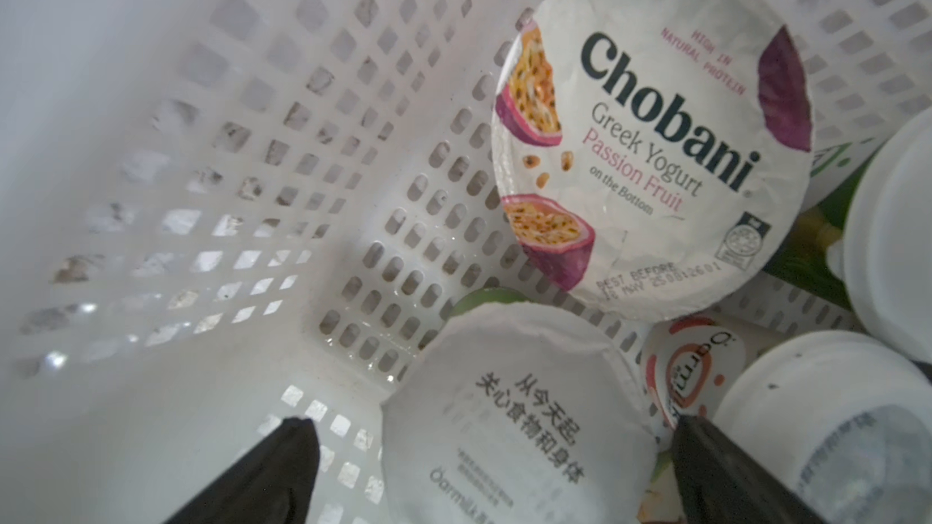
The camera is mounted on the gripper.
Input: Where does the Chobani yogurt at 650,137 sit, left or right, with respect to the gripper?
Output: right
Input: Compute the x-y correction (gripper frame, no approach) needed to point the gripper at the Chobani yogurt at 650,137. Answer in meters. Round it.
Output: right 0.05 and up 0.06
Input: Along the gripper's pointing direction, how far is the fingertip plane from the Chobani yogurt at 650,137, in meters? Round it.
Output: 0.05
